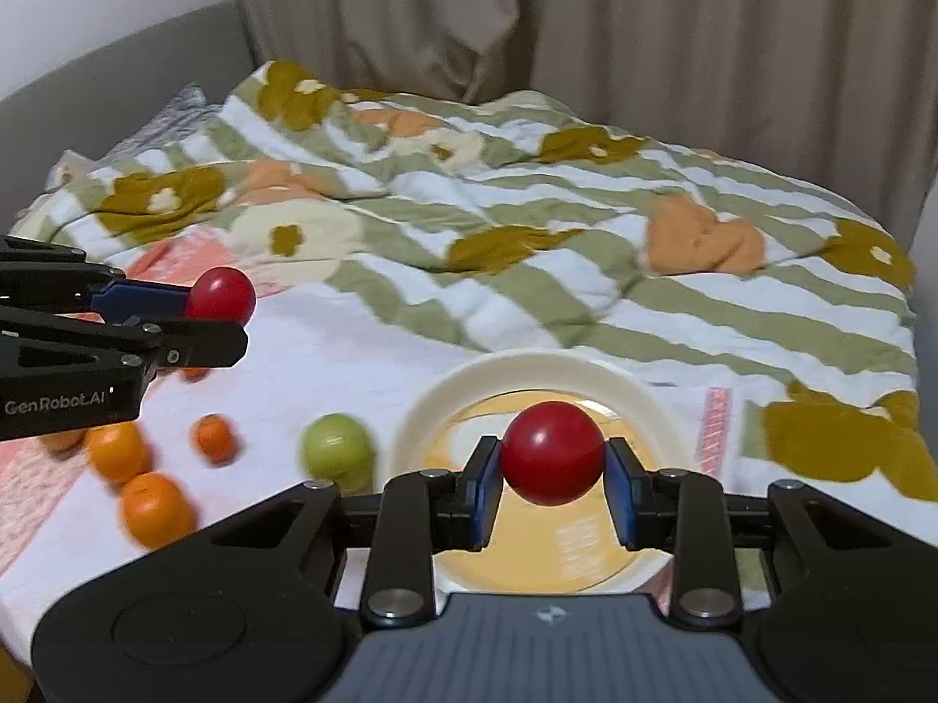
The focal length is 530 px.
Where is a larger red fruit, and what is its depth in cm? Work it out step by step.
Pixel: (551, 446)
Edges: (552, 401), (552, 505)
Size in pixels = 505 − 401 = 104 px
Real size ≈ 2.8 cm
Distance = focal length × real size / size in pixels = 530 × 2.8 / 104 = 14.3 cm
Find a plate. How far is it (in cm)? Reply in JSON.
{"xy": [540, 551], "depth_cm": 30.6}
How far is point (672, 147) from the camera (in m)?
1.197
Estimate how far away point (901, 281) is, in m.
0.856
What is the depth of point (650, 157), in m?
1.125
